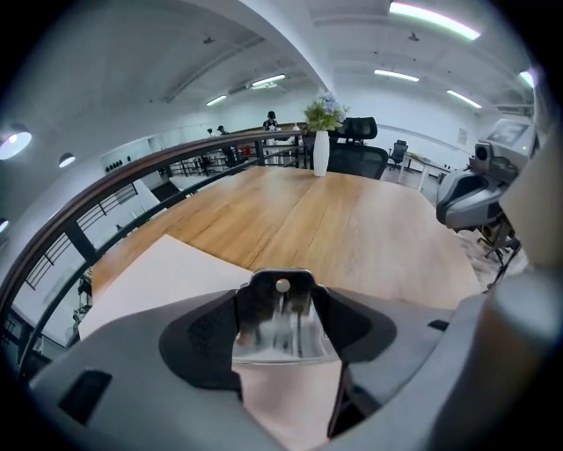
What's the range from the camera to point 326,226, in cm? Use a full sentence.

From the lens, point 326,226 is about 29.9 cm away.

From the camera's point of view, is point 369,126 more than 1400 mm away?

no

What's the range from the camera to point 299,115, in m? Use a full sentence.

Point 299,115 has a depth from the camera of 4.187 m.

